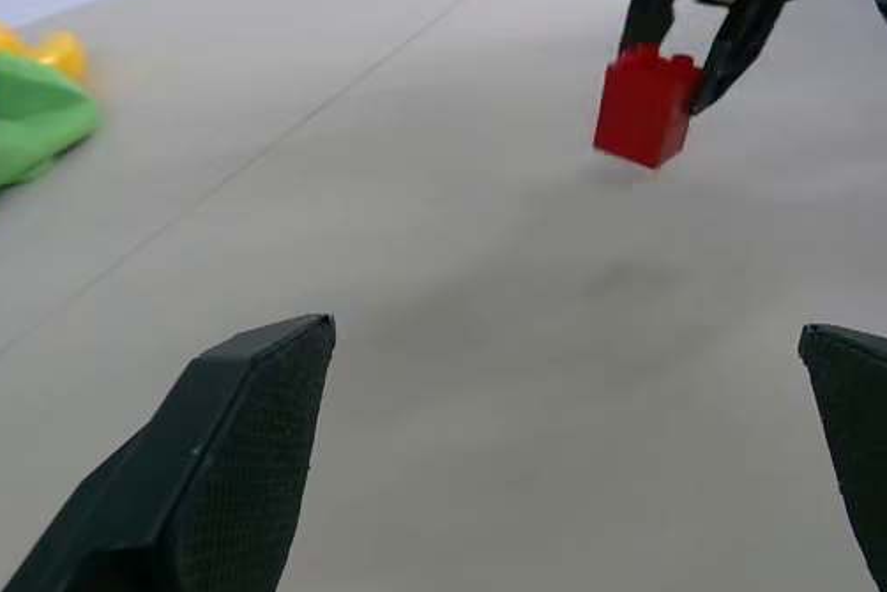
Depth reading at the red cube at 647,105? Answer: 12.3 inches
how wide would u say the red cube at 647,105 is Answer: 1.6 inches
